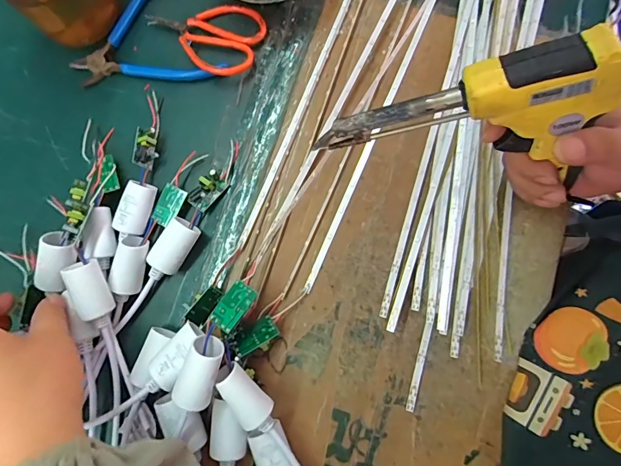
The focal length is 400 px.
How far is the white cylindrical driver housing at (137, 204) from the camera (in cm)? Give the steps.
Edges: (142, 184), (124, 236)
True size ≈ 4.7 cm
Apparent size = √((142 - 124)² + (236 - 184)²) = 55 px
Distance from the camera = focal length × true size / apparent size = 400 × 4.7 / 55 = 34.2 cm
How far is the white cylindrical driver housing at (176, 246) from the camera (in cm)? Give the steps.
Edges: (188, 221), (158, 272)
True size ≈ 5.0 cm
Apparent size = √((188 - 158)² + (272 - 221)²) = 59 px
Distance from the camera = focal length × true size / apparent size = 400 × 5.0 / 59 = 33.9 cm
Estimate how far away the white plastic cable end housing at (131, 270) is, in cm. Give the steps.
Edges: (135, 236), (122, 295)
True size ≈ 5.1 cm
Apparent size = √((135 - 122)² + (295 - 236)²) = 60 px
Distance from the camera = focal length × true size / apparent size = 400 × 5.1 / 60 = 34.0 cm
